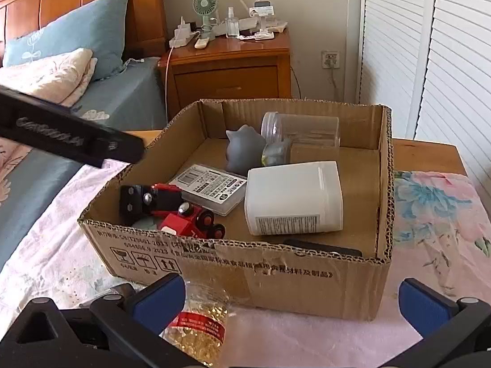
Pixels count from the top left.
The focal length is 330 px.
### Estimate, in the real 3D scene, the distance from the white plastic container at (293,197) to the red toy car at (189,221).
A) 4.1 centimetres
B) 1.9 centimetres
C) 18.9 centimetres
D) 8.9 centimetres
D

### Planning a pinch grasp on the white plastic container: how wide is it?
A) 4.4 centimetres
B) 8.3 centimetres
B

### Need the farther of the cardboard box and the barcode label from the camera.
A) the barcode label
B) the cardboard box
A

